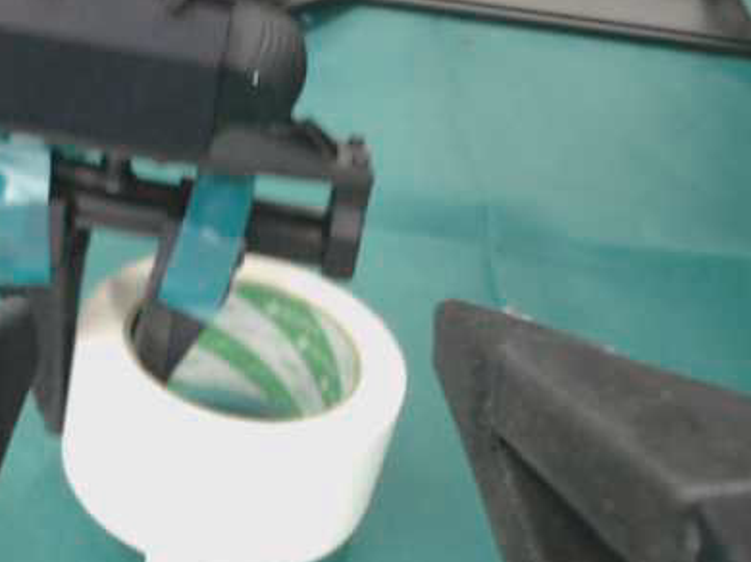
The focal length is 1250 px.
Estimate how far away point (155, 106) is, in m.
0.299
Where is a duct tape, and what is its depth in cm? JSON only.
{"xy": [232, 451], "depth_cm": 33.7}
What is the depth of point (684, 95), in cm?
73.5
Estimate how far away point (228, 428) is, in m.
0.337
